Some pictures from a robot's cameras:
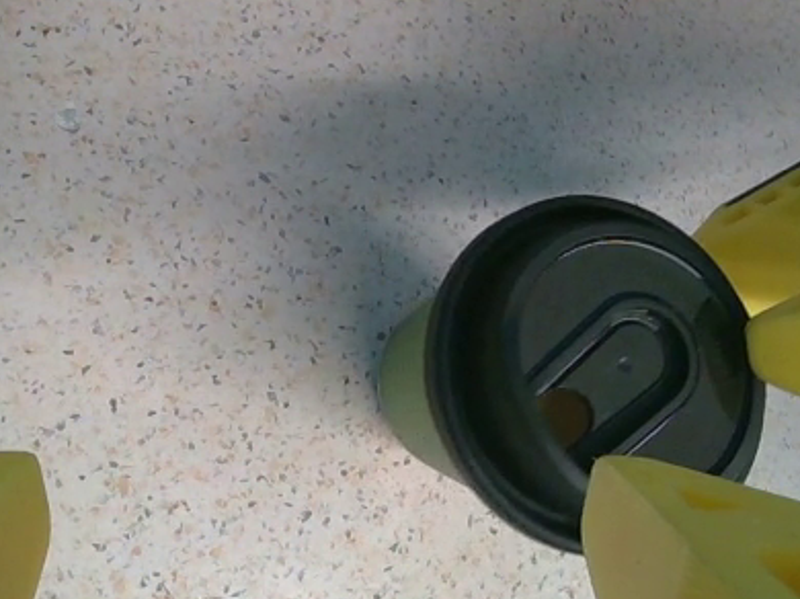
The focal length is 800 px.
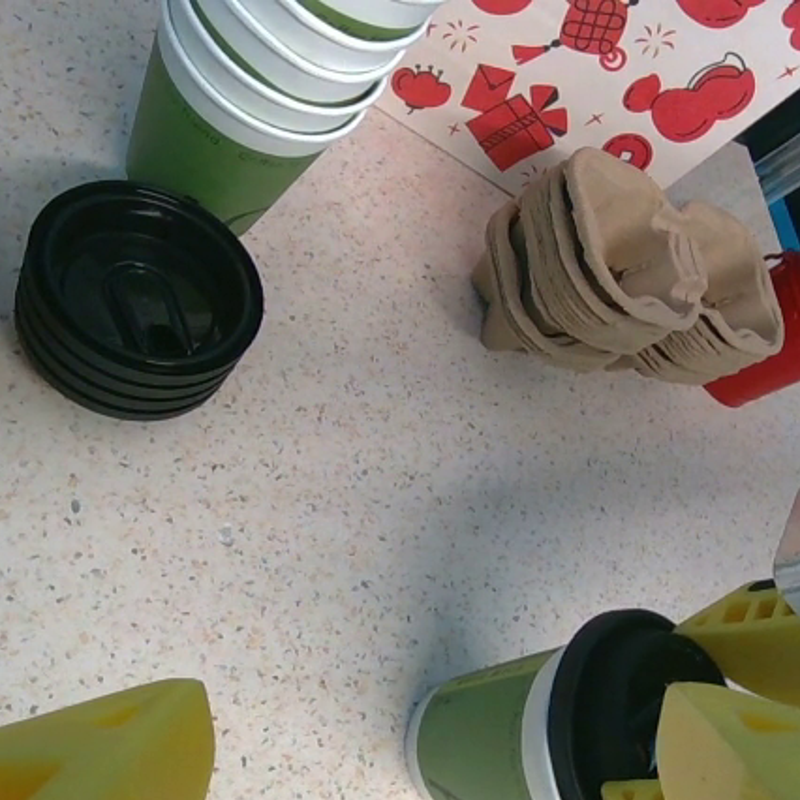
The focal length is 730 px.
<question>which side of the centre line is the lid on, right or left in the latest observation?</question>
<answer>left</answer>
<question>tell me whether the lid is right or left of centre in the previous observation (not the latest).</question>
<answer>right</answer>
